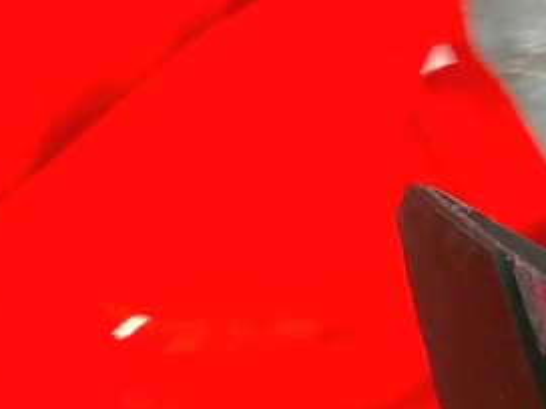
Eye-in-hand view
how far away is the spot at pixel 460,387 from the camera in this shot
I need it in centimeters. A rough figure will do. Reply in plain English.
=> The spot at pixel 460,387 appears at a camera distance of 13 cm.
quick check: the spot at pixel 414,263 or the spot at pixel 101,257 closer to cam? Reply in plain English.
=> Comparing the spot at pixel 414,263 with the spot at pixel 101,257, the nearer to the camera is the spot at pixel 414,263.
The spot at pixel 81,341 is less than 40 cm from camera, true?
=> yes
The spot at pixel 173,391: more than 50 cm from the lens or not?
=> no
Report the point-to-point distance between the spot at pixel 13,231 and the spot at pixel 173,391. I need it in centimeters. A rough figure will do. Reply in plain English.
=> In the real scene, the spot at pixel 13,231 and the spot at pixel 173,391 are separated by 7 cm, point to point.
Report the point-to-point distance between the spot at pixel 460,387 and the spot at pixel 414,263. I need it in centimeters. A rough figure will do. Reply in plain English.
=> A straight line from the spot at pixel 460,387 to the spot at pixel 414,263 would be 3 cm long.
